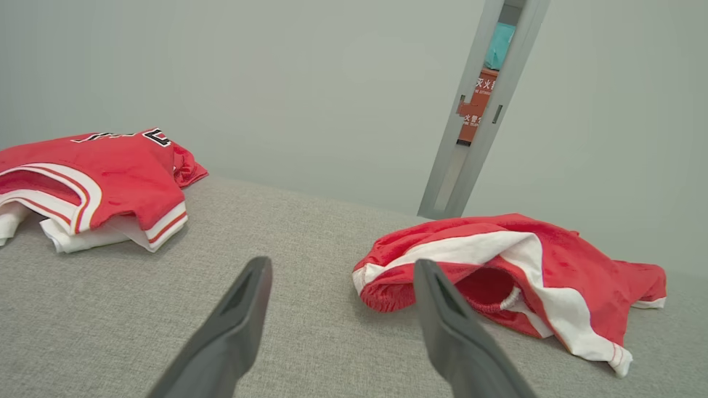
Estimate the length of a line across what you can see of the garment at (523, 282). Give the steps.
Physical span: about 24.6 cm
Endpoints: (375, 242), (628, 311)
Span in the image = sqrt((628 - 375)^2 + (311 - 242)^2) = 262 px
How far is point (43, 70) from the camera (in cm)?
68.2
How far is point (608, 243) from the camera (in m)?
0.800
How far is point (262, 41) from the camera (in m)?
0.641
